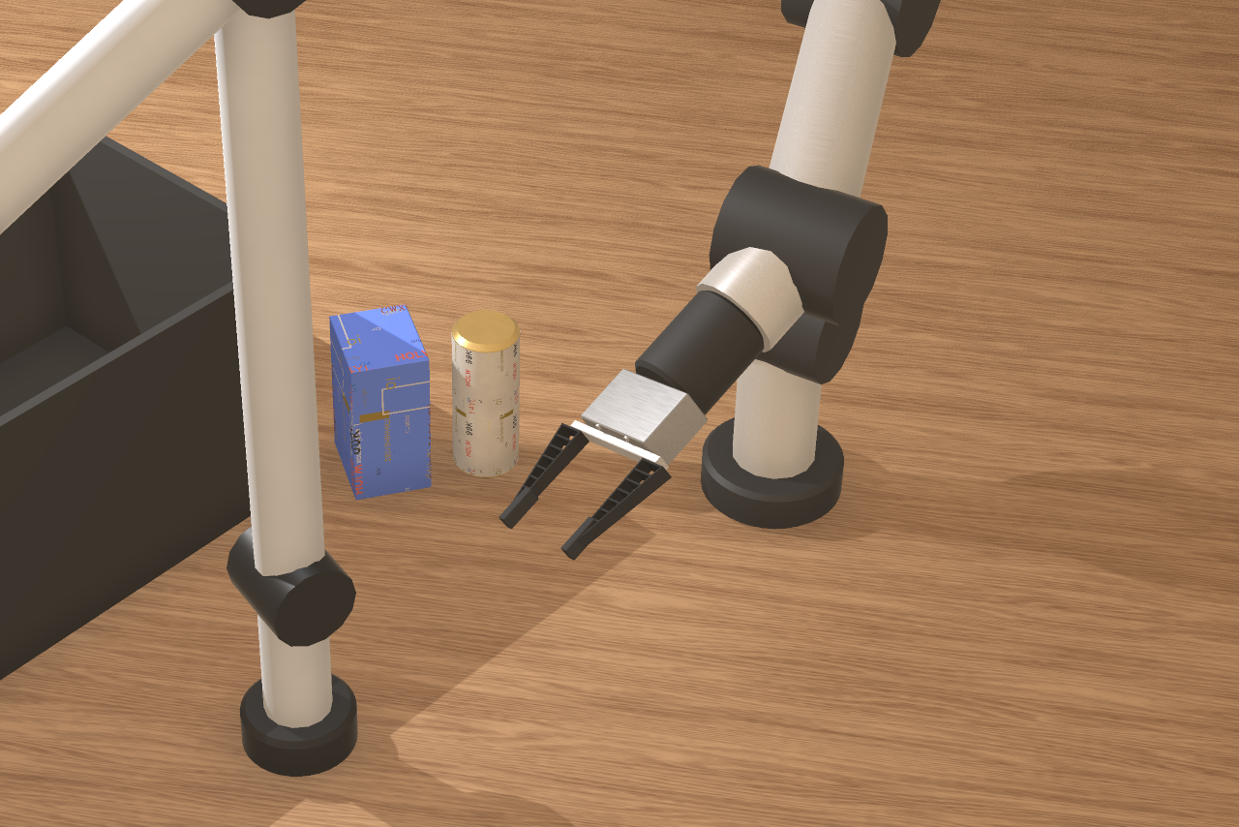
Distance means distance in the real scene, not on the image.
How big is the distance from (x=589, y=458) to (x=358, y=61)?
643mm

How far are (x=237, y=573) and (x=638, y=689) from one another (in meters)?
0.33

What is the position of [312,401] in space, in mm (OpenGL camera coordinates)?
(-198, 8, -1816)

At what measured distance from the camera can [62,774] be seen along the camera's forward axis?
198.4 cm

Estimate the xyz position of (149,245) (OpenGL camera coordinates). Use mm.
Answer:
(-374, 134, -2242)

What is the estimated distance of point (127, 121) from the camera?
8.680 ft

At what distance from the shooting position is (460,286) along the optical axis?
2456 mm

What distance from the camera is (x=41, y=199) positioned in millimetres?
2299

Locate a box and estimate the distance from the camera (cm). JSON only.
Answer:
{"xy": [380, 401], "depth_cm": 217.2}

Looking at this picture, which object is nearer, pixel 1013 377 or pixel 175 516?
pixel 175 516

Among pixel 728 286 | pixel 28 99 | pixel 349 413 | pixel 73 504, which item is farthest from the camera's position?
pixel 349 413

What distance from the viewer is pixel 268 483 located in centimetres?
184.0

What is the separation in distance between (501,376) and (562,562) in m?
0.15

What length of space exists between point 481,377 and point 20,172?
651mm

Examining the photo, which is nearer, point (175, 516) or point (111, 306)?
point (175, 516)

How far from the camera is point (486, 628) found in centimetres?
211.4

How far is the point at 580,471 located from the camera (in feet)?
7.42

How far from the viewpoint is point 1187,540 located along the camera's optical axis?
2.22m
